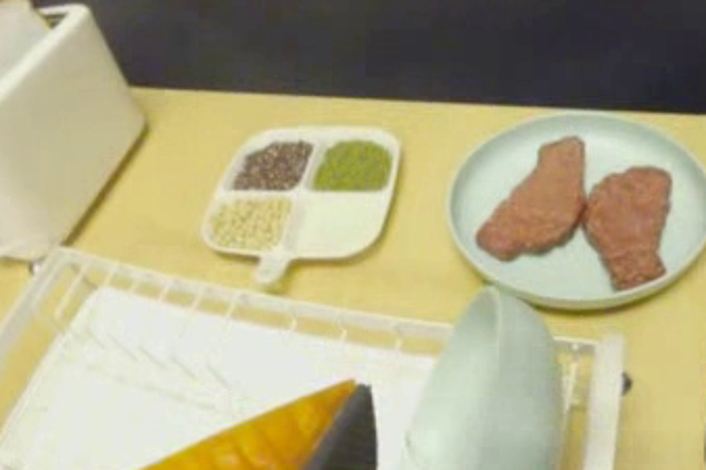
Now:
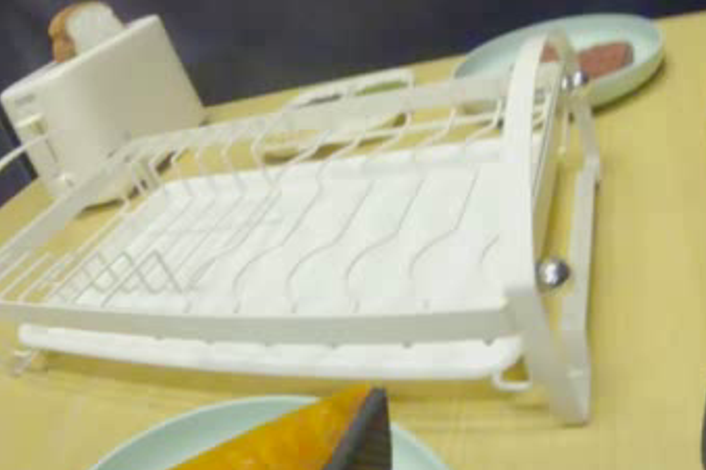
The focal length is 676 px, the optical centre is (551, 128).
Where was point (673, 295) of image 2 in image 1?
out of view
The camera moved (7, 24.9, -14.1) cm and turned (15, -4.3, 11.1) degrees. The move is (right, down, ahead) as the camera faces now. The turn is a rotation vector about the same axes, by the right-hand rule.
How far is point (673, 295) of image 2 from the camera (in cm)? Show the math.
Match in image 1: out of view, so can't triangulate
Depth by eye ~ 30.0 cm
